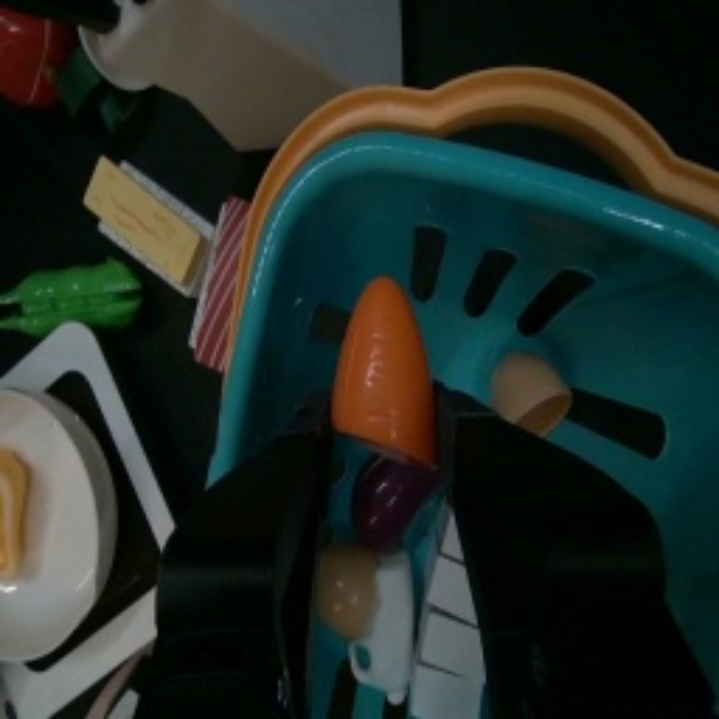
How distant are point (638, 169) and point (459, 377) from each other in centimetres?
13.7

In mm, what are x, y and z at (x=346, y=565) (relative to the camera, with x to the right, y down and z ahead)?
(-8, 88, 249)

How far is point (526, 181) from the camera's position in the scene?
143 mm

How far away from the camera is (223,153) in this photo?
27.6cm

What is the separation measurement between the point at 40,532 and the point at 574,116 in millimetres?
328

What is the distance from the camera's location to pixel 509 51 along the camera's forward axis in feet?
0.837

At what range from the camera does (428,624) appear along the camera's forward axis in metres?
0.235

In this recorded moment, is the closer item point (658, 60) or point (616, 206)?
point (616, 206)

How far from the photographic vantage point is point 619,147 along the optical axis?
0.146m

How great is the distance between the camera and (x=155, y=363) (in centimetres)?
28.6

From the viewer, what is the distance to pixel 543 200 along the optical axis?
0.145 metres

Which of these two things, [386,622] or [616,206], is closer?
[616,206]

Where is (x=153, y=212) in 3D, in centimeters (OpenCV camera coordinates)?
(-12.3, -6.4, 25.8)

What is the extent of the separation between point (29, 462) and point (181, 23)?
0.713 ft

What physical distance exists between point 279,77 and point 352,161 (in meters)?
0.074

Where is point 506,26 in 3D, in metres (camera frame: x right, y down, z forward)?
(0.085, -0.144, 0.255)

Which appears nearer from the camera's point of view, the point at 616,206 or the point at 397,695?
the point at 616,206

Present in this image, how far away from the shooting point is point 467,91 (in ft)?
0.494

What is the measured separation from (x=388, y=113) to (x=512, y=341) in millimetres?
141

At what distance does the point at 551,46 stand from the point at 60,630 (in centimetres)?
38.2

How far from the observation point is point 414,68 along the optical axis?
0.865 ft
